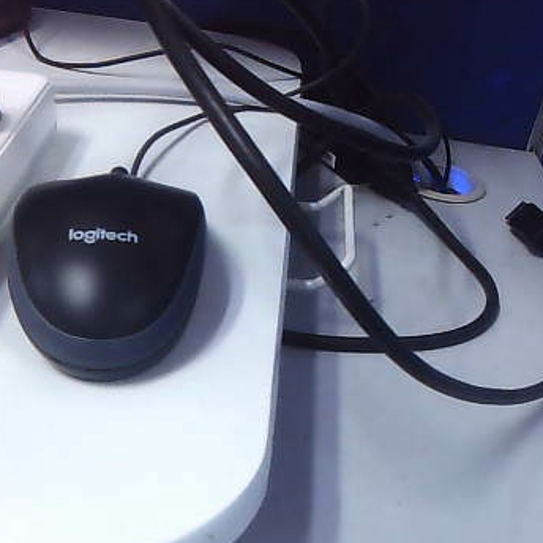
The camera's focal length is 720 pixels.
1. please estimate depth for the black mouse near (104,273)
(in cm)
20.8cm
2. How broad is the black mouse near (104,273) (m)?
0.057m
